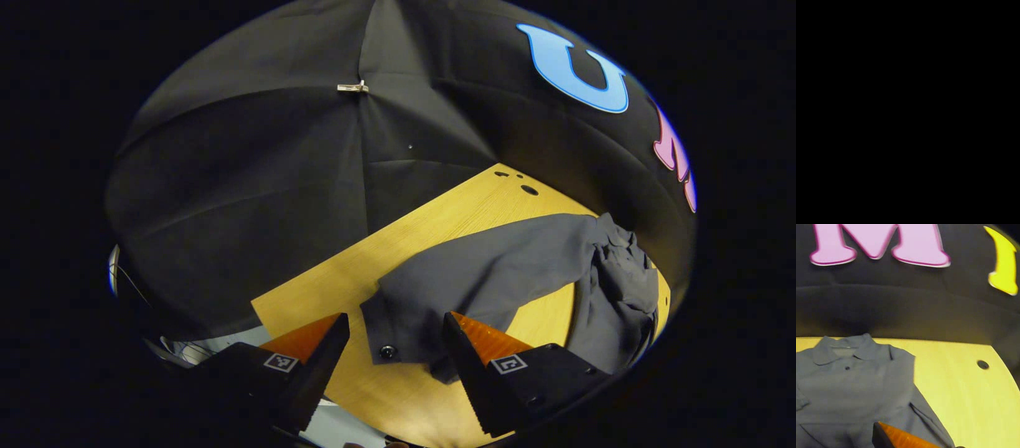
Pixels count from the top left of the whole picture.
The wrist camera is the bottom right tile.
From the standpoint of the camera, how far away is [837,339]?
0.56 metres

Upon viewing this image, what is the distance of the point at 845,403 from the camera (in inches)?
11.98

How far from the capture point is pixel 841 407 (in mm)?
286

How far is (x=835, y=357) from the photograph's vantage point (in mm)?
455

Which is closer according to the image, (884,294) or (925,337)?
(884,294)

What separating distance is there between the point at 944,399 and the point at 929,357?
19.3 centimetres

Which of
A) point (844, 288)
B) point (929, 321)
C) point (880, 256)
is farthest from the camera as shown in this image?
point (929, 321)

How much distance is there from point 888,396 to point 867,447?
5.87 inches

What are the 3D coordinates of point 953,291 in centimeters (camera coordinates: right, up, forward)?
(16.6, 16.2, 49.1)

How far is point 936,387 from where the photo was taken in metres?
0.43

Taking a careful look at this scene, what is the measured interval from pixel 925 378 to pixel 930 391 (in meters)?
0.05

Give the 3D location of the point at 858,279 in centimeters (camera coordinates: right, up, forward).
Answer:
(-11.8, 18.0, 40.3)

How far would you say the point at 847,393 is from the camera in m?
0.33

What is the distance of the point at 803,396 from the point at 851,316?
0.33 m

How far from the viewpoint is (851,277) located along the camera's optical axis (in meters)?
0.39

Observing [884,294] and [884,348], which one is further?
[884,348]

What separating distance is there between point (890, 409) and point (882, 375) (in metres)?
0.12

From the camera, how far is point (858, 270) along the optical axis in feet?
1.26

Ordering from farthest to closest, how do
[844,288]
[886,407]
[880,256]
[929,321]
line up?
[929,321] → [844,288] → [880,256] → [886,407]

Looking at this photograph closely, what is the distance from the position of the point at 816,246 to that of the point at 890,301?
27.6 cm

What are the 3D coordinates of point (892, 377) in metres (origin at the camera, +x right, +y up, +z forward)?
(-0.037, -0.124, 0.413)

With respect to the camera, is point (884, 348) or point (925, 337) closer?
point (884, 348)

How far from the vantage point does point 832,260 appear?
1.117 feet
